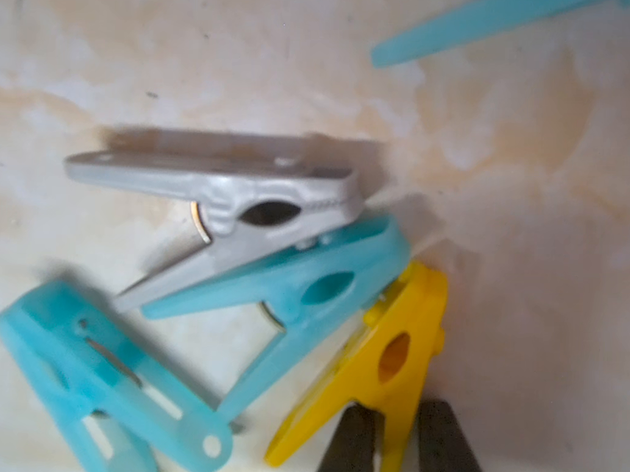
From this vantage point, how far off is the spot at pixel (393,436)? Roughly is fine. Write numbers in words.
Nine centimetres.
how far is it the yellow clothespin near (394,351) to the spot at pixel (317,402)
Roughly is fine. Write numbers in words.
Two centimetres.
Is the camera closer to the spot at pixel (275,53) than to the spot at pixel (84,346)? True or false?
True.
Give the depth of the yellow clothespin near (394,351) relative to the camera. Roughly is fine. Write numbers in words.
Nine centimetres.
How much distance separates the camera from the spot at pixel (55,248)? Roughly is fine. Write numbers in words.
Eleven centimetres.
How far away does the spot at pixel (157,154) sit from the point where this was shot? Roughly is fine. Write numbers in words.
Nine centimetres.
camera to the spot at pixel (317,402) distance pls
Roughly is fine. Write numbers in words.
Nine centimetres.
Estimate how far the spot at pixel (84,346) lies from the spot at pixel (157,154) in the physical scene. Roughly is fine. Write numbers in words.
Four centimetres.
